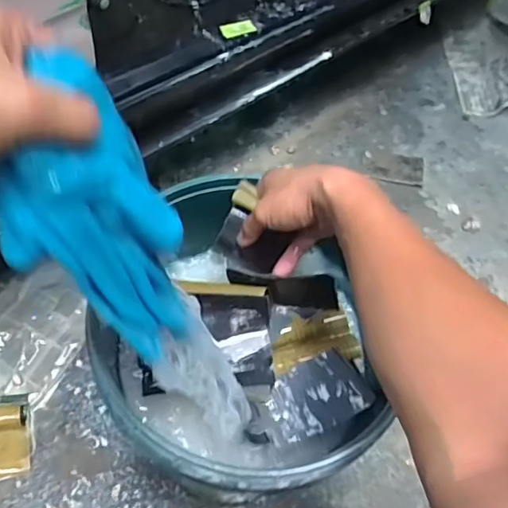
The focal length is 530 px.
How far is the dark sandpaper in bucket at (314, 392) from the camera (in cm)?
53.3
